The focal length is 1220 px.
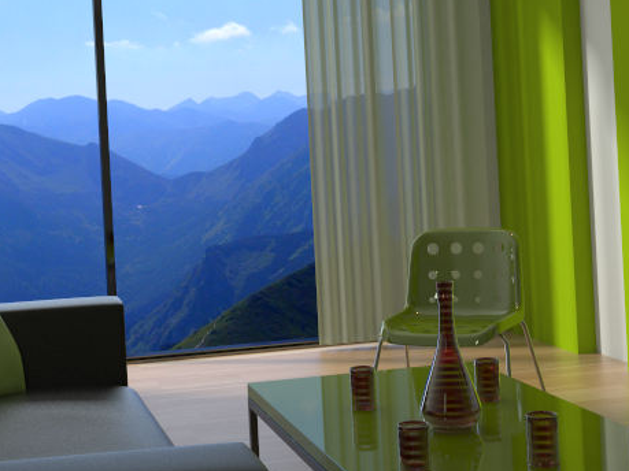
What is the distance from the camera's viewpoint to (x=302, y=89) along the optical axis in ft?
41.6

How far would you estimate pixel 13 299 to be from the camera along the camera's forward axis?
1238 centimetres

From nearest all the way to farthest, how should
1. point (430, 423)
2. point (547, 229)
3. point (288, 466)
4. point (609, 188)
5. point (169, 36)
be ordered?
point (430, 423) < point (288, 466) < point (609, 188) < point (547, 229) < point (169, 36)

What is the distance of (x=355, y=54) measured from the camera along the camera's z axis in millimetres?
6621

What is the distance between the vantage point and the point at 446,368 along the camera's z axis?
129 inches

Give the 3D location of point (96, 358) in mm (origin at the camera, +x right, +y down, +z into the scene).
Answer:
(-744, 416, 4168)

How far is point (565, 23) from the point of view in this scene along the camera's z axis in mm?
6092

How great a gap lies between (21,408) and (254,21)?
9403mm

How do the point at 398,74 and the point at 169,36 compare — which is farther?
the point at 169,36

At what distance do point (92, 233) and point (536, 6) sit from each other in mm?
7230

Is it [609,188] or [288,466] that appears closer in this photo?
[288,466]

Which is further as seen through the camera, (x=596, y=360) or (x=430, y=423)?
(x=596, y=360)

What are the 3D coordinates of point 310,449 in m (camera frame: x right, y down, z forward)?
(-0.01, 0.57, 3.29)

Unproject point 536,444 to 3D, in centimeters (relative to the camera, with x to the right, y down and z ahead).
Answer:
(52, 49, 291)

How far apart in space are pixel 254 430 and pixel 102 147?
2790 millimetres

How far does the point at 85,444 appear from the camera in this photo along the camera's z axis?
3250 millimetres

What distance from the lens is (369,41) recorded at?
21.7 ft

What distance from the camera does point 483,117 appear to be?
22.3ft

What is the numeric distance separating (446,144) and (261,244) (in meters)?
6.20

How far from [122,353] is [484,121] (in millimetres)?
3394

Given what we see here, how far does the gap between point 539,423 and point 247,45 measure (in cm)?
1013

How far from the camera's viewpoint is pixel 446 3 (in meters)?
6.75

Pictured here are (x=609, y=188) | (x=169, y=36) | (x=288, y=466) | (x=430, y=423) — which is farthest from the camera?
(x=169, y=36)
